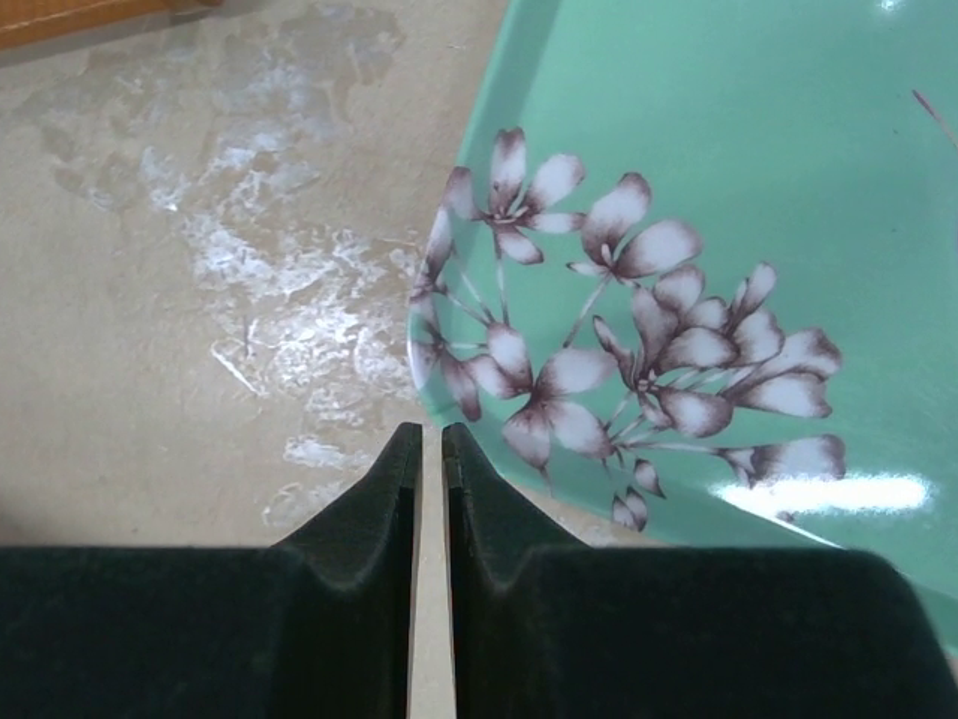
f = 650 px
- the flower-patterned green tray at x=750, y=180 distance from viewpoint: 18.1 centimeters
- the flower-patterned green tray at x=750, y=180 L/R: right
